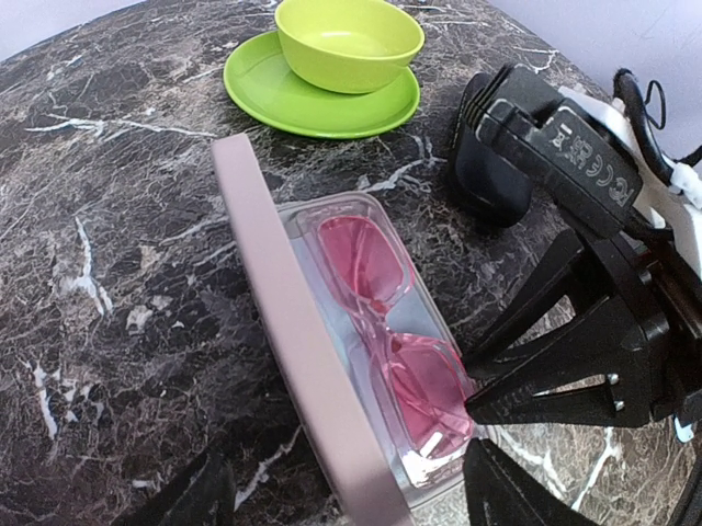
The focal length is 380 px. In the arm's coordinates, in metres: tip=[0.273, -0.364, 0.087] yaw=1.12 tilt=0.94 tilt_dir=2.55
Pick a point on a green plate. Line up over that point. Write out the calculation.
Green plate: pixel (261, 82)
Going straight down, the gripper lands at: (350, 464)
Gap right in the picture: about -0.050 m
Gap up in the picture: about 0.251 m
Picture right, in the arm's axes = (cos(yaw), sin(yaw)) = (cos(1.12), sin(1.12)) = (0.436, 0.900)
Picture up, in the arm's axes = (-sin(yaw), cos(yaw)) = (-0.900, 0.436)
Move = gap right * picture right + gap up * picture up = -0.050 * (0.436, 0.900) + 0.251 * (-0.900, 0.436) = (-0.248, 0.064) m
Goal = tip + move = (0.273, -0.364) + (-0.248, 0.064) = (0.025, -0.300) m
Distance to move = sqrt((-0.248)^2 + 0.064^2) = 0.256 m
Lined up already (within 0.02 m)? 0.256 >= 0.02, so no
